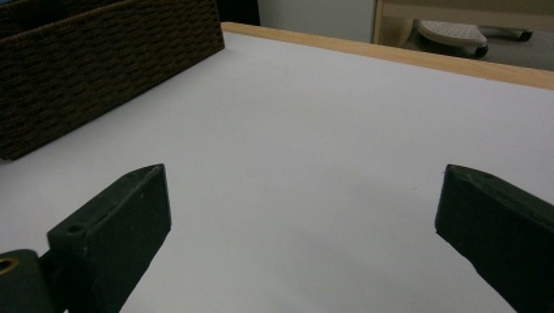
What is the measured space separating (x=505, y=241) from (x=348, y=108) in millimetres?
286

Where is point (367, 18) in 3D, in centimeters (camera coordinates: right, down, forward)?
(43.9, -66.2, 136.0)

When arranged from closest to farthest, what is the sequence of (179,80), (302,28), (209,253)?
(209,253), (179,80), (302,28)

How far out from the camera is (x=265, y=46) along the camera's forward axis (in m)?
0.515

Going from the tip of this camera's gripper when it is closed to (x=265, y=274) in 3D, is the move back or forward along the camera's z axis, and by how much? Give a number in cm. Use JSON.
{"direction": "forward", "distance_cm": 9.2}

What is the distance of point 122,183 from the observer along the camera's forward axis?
80 millimetres

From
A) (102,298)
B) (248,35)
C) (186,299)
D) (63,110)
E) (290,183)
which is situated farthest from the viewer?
(248,35)

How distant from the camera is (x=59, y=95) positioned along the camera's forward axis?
13.93 inches

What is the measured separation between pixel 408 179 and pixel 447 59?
29.3cm

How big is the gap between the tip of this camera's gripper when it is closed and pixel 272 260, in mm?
123

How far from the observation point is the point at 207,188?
274 mm

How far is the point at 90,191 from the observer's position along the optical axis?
11.48 inches

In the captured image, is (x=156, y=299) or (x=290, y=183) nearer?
(x=156, y=299)

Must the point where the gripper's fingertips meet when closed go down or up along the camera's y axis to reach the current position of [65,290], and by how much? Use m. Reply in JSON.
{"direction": "down", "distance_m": 0.023}

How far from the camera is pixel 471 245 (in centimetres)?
7.8

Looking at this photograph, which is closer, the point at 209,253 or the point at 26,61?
the point at 209,253

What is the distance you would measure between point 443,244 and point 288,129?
0.188 metres

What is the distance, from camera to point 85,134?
0.371 meters

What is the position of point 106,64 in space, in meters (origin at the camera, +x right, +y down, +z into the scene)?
(-0.229, -0.124, 0.381)

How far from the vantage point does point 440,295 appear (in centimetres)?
18.0

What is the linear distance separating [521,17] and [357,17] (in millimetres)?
639

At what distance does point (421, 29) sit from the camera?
63.72 inches

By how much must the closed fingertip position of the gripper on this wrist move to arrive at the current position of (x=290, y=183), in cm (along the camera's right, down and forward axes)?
(0.4, 1.9, 15.3)

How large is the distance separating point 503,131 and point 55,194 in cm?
46.2

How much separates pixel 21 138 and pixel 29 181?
66 millimetres

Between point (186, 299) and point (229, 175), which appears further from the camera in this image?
point (229, 175)

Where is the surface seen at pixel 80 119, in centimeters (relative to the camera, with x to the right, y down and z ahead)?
(-26.4, -5.0, 38.0)
